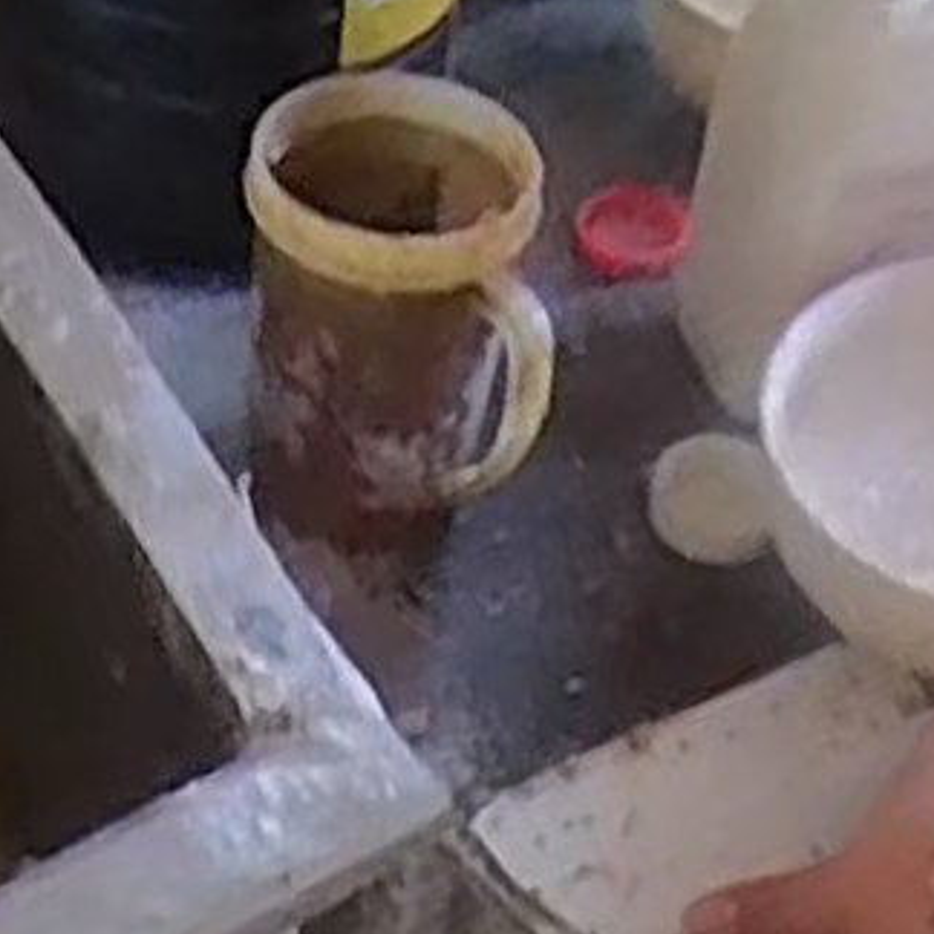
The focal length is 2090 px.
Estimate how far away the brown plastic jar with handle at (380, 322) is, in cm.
64.9
